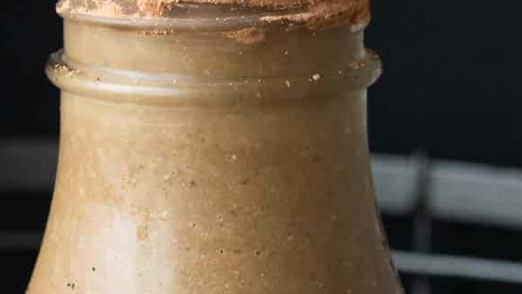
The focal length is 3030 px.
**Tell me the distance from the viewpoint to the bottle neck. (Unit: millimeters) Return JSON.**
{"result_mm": 475}

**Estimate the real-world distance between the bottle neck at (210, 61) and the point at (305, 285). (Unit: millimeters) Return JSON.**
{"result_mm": 40}

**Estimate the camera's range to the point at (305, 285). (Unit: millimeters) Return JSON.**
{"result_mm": 488}

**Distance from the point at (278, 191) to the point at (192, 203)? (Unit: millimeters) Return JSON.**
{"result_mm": 14}

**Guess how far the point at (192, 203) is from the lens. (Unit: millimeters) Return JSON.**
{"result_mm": 483}

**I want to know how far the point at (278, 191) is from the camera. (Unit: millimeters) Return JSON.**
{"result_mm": 485}

